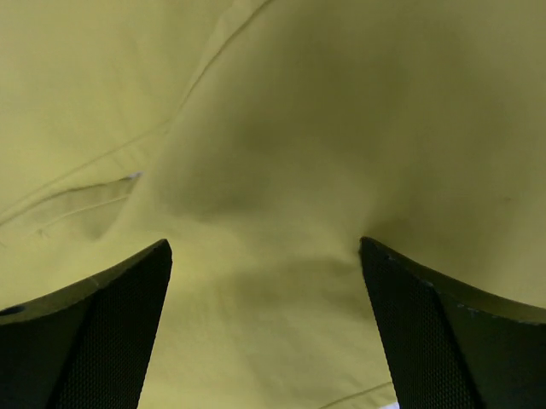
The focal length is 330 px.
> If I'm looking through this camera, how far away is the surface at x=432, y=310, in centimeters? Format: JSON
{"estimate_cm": 8.8}
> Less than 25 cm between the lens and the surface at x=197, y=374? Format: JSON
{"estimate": true}
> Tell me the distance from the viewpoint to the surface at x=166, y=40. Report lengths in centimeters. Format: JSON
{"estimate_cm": 15.0}
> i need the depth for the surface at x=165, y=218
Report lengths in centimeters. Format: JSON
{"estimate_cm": 16.7}
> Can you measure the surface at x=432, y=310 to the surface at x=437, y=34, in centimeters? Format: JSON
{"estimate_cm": 9.4}
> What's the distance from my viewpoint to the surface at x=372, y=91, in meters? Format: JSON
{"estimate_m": 0.130}
